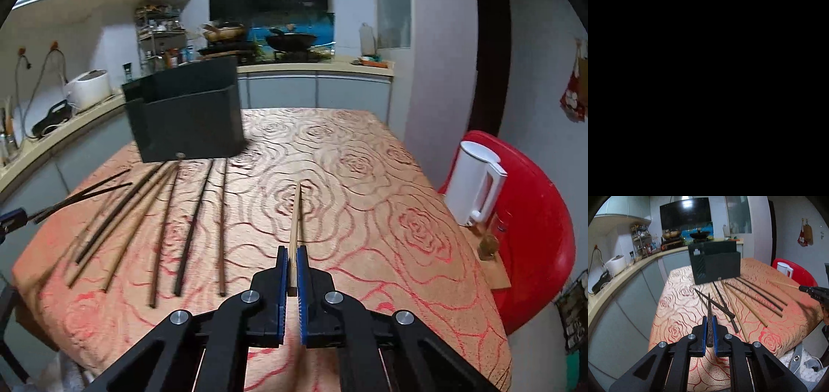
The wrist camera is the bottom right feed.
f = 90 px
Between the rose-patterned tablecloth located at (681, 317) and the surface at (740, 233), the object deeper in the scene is the surface at (740, 233).
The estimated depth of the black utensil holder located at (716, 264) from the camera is 347 millimeters.
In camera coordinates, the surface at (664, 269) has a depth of 1149 millimeters.
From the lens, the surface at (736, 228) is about 1134 millimeters away.
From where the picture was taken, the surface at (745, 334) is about 180 millimeters away.
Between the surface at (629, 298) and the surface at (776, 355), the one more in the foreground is the surface at (776, 355).
